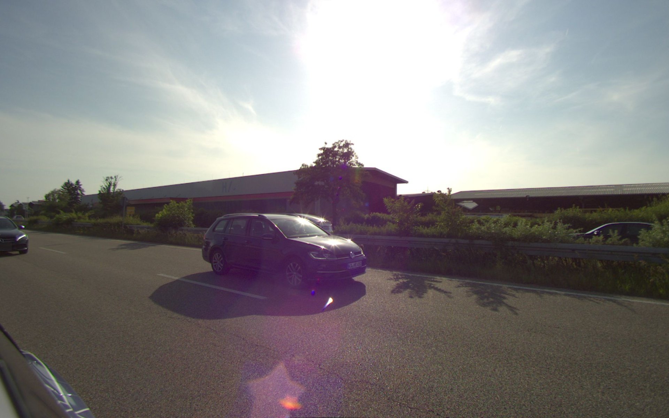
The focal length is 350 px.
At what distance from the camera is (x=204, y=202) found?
245 ft

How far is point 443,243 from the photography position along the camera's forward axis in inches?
376

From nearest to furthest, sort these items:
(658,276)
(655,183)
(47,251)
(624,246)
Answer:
(658,276)
(624,246)
(47,251)
(655,183)

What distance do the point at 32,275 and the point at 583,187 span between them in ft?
242

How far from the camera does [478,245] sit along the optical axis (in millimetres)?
8993

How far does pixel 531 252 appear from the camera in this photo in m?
8.17

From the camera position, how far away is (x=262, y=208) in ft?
204

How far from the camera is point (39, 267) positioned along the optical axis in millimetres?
10228

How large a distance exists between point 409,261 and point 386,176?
57696 mm

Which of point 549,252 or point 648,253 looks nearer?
point 648,253

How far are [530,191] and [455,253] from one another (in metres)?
63.5

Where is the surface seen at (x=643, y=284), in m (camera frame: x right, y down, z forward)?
(5.69, 1.36, 6.29)

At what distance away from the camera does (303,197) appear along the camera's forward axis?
130ft

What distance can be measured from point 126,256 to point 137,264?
2583 mm

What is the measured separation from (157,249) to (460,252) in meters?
12.4

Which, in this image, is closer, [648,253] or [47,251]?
[648,253]

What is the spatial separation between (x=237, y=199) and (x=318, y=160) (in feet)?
103

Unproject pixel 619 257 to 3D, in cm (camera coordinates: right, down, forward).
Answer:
(599, 99, 718)

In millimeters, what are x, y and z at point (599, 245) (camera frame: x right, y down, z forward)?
(5696, 772, 7327)

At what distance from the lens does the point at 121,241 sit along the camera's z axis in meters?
19.7

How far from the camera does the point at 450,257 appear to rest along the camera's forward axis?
9417 mm

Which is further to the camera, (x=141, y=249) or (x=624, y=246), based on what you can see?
(x=141, y=249)

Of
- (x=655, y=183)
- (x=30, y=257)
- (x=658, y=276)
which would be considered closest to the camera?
(x=658, y=276)
